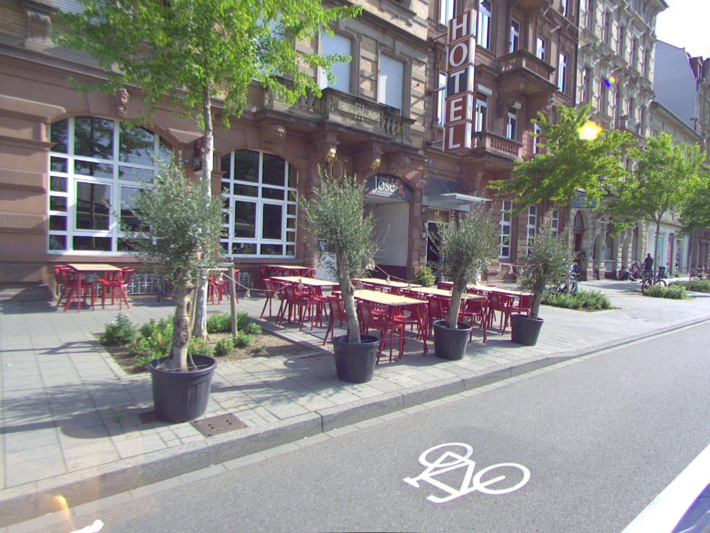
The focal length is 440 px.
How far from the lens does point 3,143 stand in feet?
27.6

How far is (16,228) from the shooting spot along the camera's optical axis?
853 centimetres

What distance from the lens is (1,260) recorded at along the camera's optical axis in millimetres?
8468

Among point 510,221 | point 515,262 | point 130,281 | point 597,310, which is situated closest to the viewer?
point 515,262

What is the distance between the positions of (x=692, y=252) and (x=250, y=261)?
42.0m

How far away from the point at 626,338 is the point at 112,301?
1002 centimetres

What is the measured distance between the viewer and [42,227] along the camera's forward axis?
8759 millimetres

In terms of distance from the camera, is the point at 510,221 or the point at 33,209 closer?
the point at 33,209

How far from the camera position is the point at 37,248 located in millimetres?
8791

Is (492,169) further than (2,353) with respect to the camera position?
Yes

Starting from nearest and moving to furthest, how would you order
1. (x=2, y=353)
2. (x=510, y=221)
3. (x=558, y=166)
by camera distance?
(x=2, y=353), (x=558, y=166), (x=510, y=221)

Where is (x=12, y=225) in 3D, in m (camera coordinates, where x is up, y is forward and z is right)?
(0.73, 8.47, -6.38)

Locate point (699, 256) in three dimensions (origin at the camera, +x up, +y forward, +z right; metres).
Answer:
(0.96, 40.03, 32.27)

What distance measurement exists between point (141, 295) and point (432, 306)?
678 centimetres

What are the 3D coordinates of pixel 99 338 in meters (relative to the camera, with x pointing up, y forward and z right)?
(-0.95, 6.22, -3.52)

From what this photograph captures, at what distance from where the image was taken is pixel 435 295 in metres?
7.16

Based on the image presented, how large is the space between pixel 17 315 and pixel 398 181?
11.2 metres

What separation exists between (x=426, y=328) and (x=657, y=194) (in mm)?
16665

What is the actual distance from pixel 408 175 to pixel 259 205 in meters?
5.73

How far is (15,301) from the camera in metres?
8.53

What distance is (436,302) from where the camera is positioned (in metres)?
6.79

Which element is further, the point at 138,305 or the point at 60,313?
the point at 138,305

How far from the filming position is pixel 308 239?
500cm
